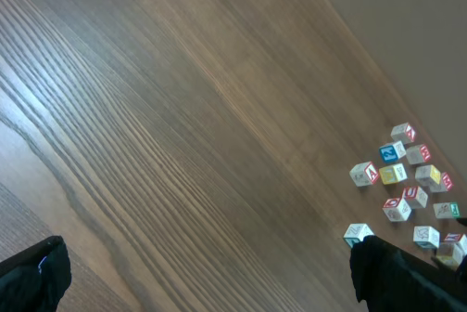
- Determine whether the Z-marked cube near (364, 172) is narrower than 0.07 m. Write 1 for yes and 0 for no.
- 1
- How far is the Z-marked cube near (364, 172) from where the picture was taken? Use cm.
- 50.1 cm.
